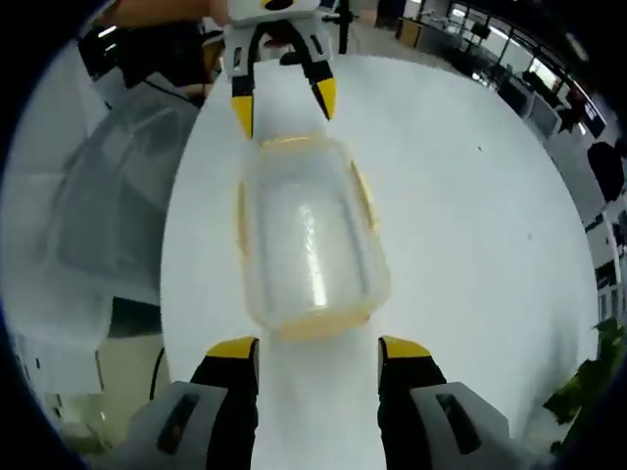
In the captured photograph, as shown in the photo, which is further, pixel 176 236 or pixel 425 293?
pixel 176 236

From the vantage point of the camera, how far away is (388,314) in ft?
0.66

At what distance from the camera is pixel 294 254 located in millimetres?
228

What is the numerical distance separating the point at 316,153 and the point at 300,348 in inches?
10.02

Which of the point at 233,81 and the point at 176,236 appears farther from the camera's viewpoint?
the point at 176,236

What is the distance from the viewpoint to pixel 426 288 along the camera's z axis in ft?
0.69

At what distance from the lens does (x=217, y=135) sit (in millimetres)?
309

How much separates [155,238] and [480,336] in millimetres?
474

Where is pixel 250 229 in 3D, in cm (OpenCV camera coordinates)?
(-7.9, -1.4, 23.9)

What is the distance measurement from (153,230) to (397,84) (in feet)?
2.01

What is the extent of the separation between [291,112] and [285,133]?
67 millimetres

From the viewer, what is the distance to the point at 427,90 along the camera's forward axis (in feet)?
1.29

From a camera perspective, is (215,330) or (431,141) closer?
(215,330)

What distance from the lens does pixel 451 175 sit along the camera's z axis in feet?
0.89

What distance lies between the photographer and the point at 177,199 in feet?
0.85

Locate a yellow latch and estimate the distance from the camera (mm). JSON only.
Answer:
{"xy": [362, 196], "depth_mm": 251}

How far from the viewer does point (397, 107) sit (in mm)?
340

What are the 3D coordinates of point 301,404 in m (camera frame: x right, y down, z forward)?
(-0.016, 0.171, 0.166)
